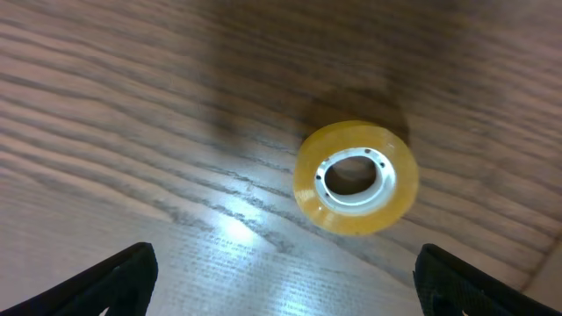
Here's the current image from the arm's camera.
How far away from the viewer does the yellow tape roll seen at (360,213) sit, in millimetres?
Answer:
136 mm
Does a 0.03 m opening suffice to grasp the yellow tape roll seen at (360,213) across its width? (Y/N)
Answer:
N
